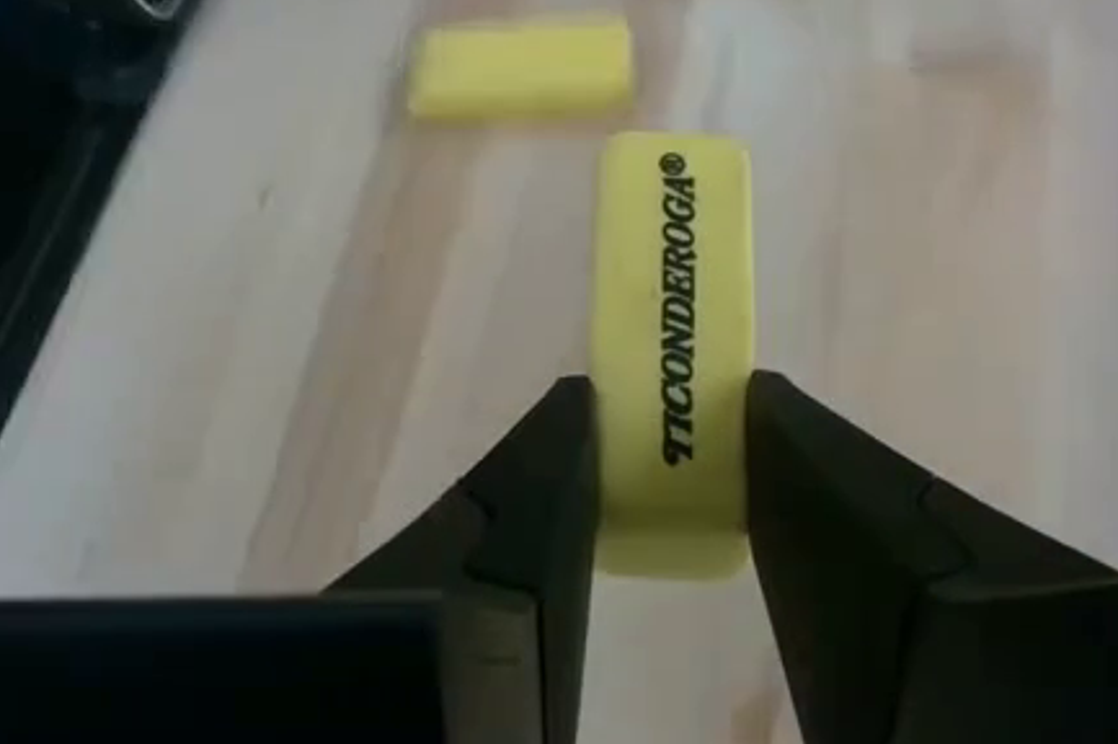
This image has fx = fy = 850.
[INFO] real length of the yellow eraser at pixel [672, 319]: 5.7 cm.
[INFO] the yellow eraser at pixel [672, 319] measured width: 2.0 cm.
[INFO] the yellow eraser at pixel [672, 319] depth from viewpoint: 10.5 cm.
